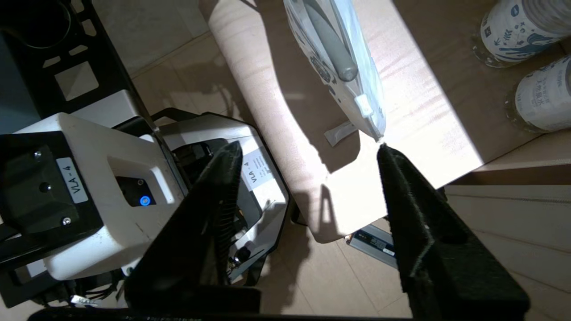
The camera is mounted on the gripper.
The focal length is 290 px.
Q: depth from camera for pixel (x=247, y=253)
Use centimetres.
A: Depth: 61.6cm.
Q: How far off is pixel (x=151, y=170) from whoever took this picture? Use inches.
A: It's roughly 17.1in from the lens.
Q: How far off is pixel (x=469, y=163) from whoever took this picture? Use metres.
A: Somewhere near 0.332m.
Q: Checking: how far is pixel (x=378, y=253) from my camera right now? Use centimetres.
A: I'd say 102.6cm.
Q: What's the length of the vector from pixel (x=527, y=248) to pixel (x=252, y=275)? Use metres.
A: That's roughly 0.713m.
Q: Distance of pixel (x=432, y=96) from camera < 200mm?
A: no
